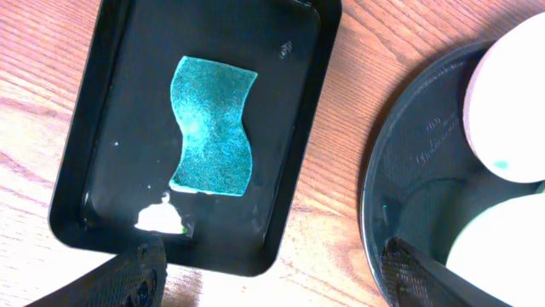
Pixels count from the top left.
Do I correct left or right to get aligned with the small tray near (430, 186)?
right

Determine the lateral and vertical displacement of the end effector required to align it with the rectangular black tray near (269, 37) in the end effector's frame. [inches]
0.2 in left, 2.2 in up

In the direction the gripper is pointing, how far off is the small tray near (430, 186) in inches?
about 7.8 in

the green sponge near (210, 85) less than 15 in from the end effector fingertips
yes

